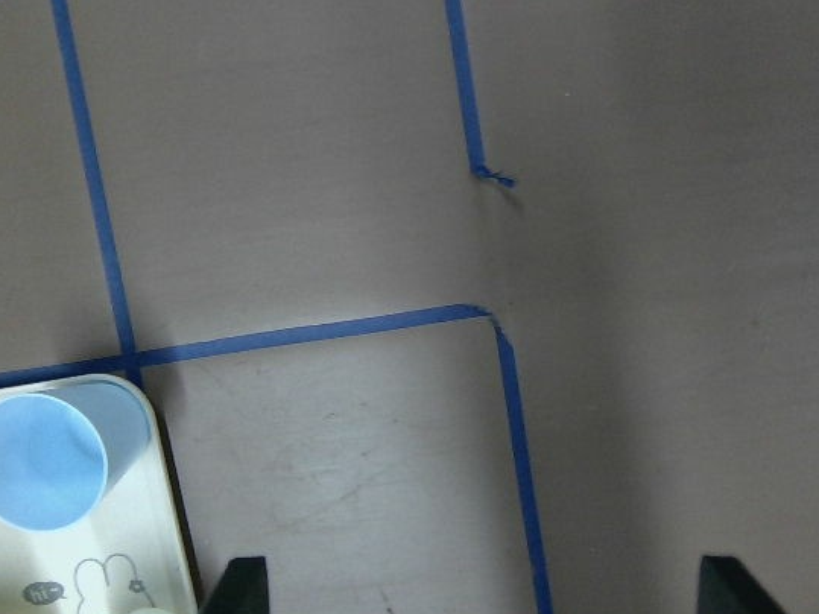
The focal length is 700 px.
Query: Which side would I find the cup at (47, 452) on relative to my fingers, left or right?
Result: For the cup at (47, 452), it's left.
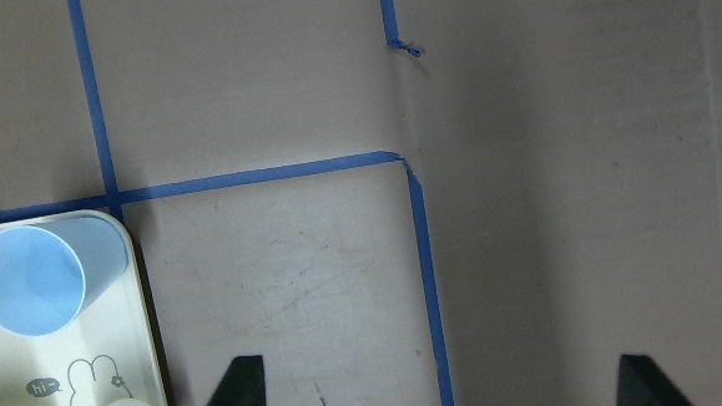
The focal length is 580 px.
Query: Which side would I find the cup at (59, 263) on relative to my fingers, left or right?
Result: For the cup at (59, 263), it's left.
